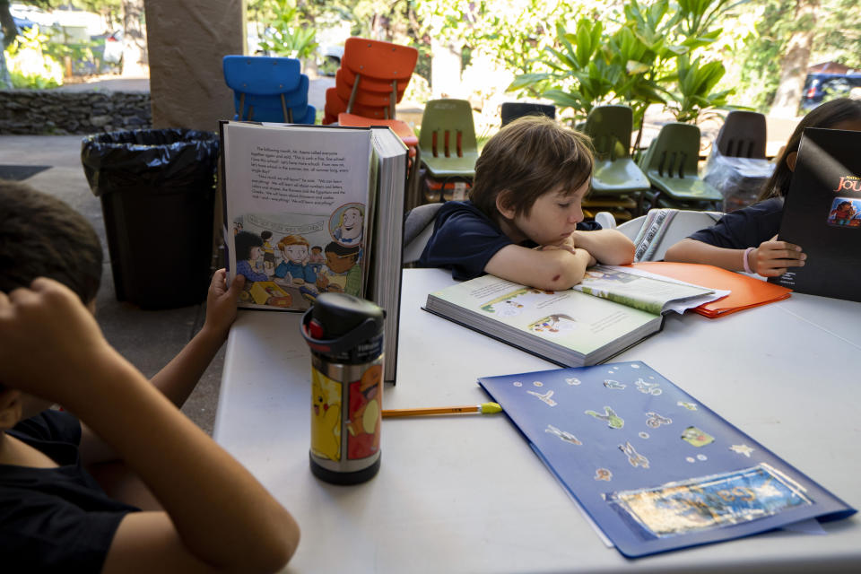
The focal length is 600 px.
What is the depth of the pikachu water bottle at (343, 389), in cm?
65.9
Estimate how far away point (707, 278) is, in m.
1.459
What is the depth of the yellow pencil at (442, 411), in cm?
84.2
